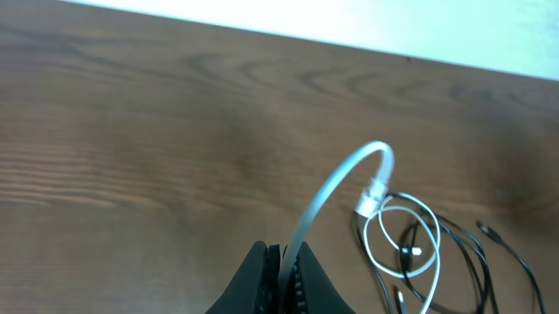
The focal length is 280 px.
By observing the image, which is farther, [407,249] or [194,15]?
[194,15]

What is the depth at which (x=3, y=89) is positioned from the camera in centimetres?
39.0

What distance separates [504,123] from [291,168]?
499 millimetres

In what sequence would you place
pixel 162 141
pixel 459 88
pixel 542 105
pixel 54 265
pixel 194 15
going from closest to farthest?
pixel 54 265, pixel 162 141, pixel 194 15, pixel 459 88, pixel 542 105

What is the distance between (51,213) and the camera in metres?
0.34

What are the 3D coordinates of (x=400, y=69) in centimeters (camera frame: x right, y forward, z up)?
(25.1, 59.7, 18.6)

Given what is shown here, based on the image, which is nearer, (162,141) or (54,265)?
(54,265)

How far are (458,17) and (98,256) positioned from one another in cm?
70.2

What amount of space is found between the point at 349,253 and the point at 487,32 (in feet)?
1.74

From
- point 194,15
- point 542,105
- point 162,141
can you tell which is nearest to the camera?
point 162,141

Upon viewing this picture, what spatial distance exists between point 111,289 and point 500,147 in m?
0.70

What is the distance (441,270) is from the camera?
42.6 centimetres

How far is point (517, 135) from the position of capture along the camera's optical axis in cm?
59.5

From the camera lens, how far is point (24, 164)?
0.36 m

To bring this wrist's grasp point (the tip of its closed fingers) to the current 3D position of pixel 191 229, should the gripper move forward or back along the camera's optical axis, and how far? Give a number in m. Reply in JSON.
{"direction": "forward", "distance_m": 0.275}

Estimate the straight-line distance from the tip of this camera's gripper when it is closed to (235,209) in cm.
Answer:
30.8

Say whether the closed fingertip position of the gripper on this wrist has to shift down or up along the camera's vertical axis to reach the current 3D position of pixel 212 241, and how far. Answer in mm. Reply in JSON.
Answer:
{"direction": "down", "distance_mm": 76}

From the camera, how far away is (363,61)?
581 millimetres

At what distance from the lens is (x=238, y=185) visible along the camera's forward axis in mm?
410

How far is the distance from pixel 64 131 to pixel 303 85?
374 mm

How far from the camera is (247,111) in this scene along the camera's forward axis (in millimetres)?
466

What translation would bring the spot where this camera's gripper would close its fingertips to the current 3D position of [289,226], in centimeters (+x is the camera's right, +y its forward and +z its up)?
(1.2, 30.6, -6.4)

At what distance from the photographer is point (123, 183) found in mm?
374

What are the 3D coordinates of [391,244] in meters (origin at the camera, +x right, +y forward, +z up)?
(0.166, 0.426, -0.132)

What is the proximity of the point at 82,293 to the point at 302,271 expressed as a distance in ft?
1.17

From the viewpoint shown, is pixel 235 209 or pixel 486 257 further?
pixel 486 257

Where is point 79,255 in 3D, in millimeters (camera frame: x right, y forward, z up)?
(-237, 329, -115)
